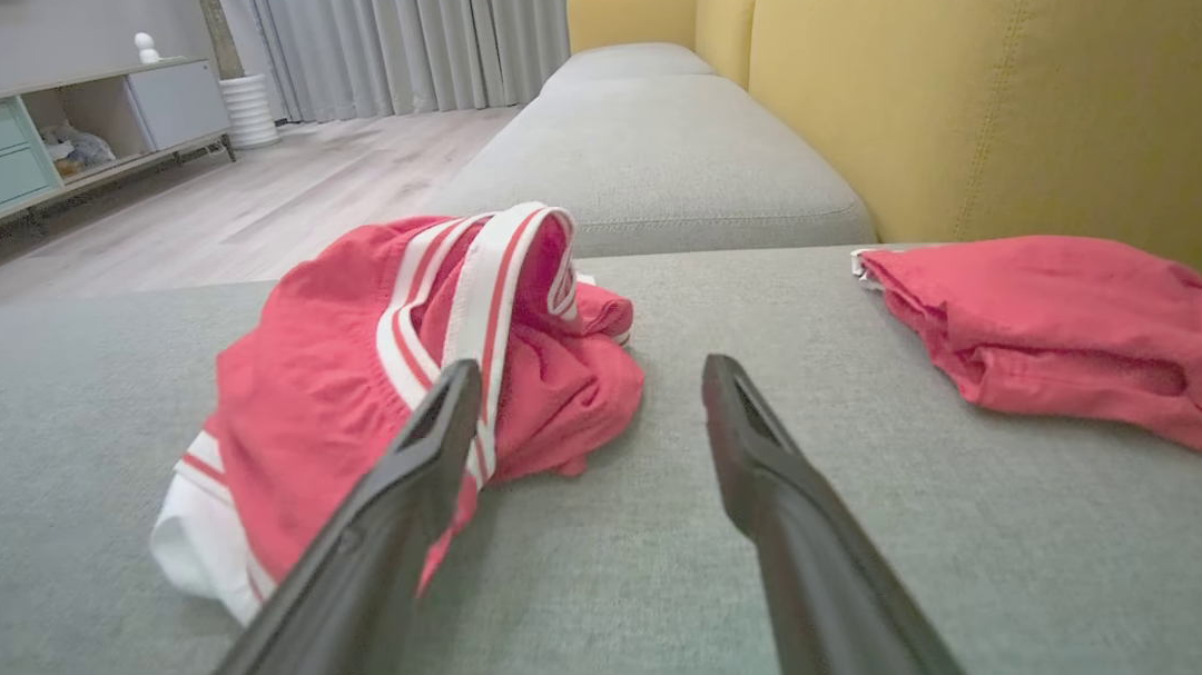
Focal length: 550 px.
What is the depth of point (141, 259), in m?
1.641
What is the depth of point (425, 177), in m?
2.176
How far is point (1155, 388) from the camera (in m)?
0.214
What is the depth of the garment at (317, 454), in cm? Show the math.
True span ≈ 18.1 cm
Opposite edges: (159, 564), (575, 275)
Apparent span = √((575 − 159)² + (564 − 275)²) = 507 px
Distance from the camera = focal length × true span ÷ apparent span = 550 × 18.1 ÷ 507 = 19.6 cm
